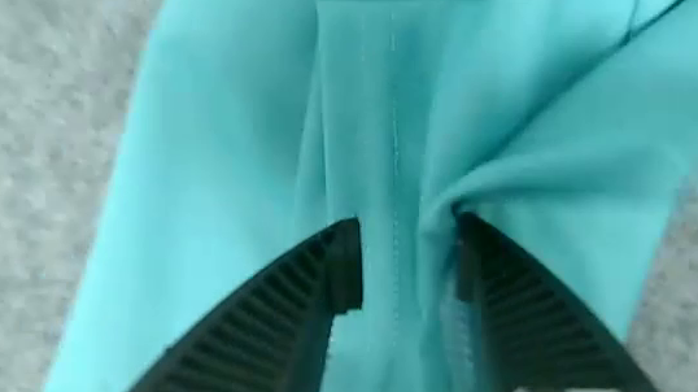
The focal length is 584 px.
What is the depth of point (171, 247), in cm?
15.0
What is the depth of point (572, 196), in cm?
13.0
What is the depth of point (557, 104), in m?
0.129
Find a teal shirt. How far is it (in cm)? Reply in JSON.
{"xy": [554, 160], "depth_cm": 12.8}
